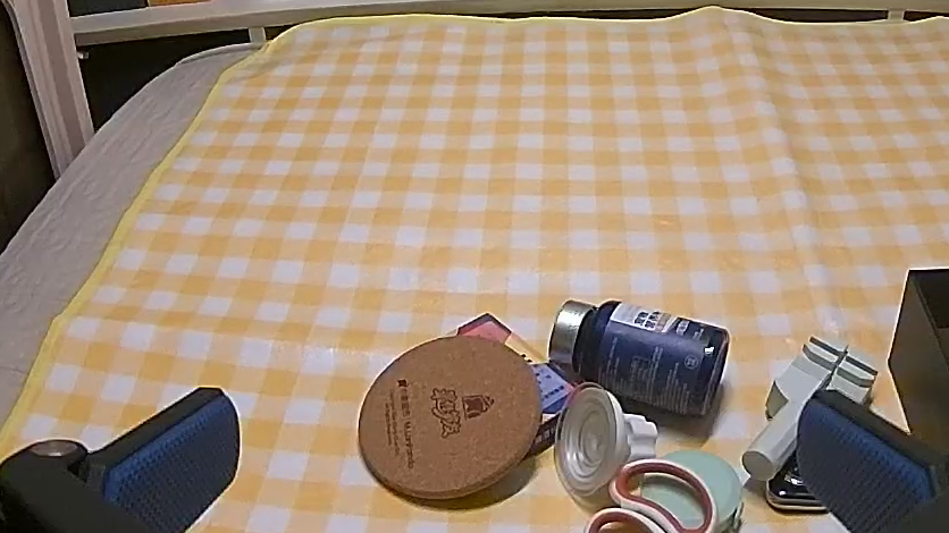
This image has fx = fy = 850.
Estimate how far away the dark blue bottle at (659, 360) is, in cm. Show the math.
Actual size ≈ 9.4 cm
Endpoints: (550, 333), (721, 376)
Size in the image = √((721 - 550)² + (376 - 333)²) = 176 px
Distance = focal length · actual size / size in the image = 850 · 9.4 / 176 = 45.4 cm
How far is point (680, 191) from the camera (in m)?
0.607
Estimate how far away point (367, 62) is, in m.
0.773
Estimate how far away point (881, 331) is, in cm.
48.5
